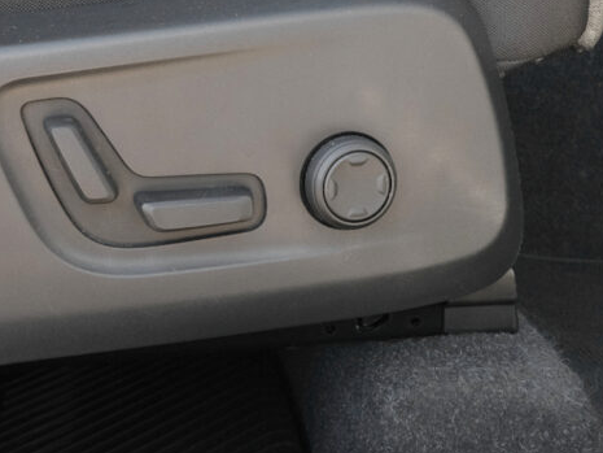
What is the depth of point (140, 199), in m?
0.555
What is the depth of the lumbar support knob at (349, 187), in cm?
57.0
